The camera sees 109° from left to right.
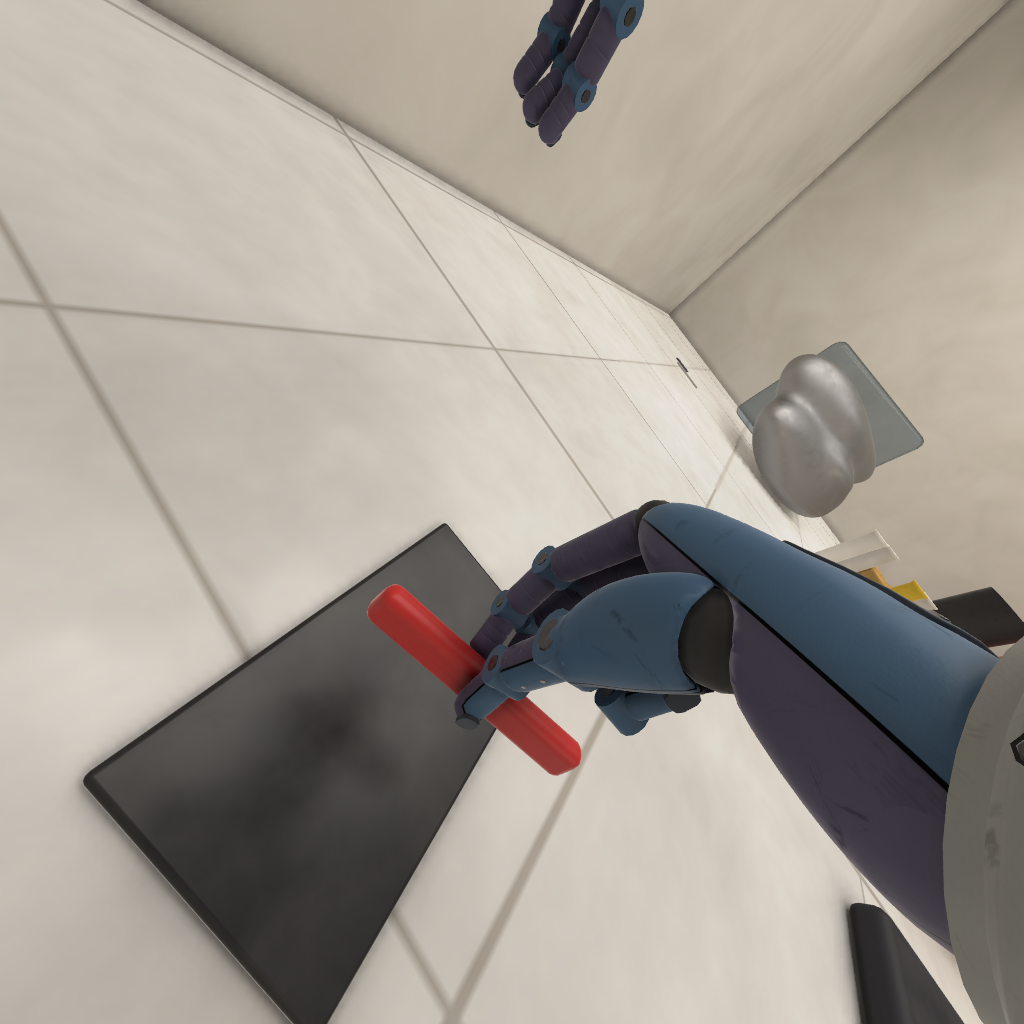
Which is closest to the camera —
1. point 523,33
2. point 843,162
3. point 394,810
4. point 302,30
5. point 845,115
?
point 394,810

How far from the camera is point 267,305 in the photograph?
1.175ft

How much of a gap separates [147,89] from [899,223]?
3.35 meters

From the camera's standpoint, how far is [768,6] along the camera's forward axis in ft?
3.29

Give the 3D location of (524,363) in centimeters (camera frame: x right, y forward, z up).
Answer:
(2.3, 67.7, 27.8)

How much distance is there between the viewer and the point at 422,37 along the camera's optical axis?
0.65m

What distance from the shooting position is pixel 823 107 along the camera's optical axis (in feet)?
5.22

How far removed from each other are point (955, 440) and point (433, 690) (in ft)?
11.24

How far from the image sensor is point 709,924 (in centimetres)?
33.3

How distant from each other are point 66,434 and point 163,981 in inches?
10.92

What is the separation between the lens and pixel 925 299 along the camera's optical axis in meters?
2.11

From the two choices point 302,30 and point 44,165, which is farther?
point 302,30

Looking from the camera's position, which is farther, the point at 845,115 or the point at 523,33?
the point at 845,115

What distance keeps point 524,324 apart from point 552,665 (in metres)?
0.80

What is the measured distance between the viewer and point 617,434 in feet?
2.65

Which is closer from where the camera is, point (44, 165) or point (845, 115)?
point (44, 165)

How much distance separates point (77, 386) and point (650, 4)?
136.4 cm

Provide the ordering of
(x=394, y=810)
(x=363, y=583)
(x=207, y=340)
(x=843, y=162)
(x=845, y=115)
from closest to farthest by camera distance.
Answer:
1. (x=394, y=810)
2. (x=363, y=583)
3. (x=207, y=340)
4. (x=845, y=115)
5. (x=843, y=162)

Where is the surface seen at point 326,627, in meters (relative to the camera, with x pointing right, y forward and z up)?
(-0.126, 0.245, -0.078)

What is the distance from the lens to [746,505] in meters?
1.28

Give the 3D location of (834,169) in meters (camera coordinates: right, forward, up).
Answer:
(1.929, 2.161, 2.049)

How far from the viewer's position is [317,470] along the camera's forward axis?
306 millimetres

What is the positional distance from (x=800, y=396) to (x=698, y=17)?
127.5 cm
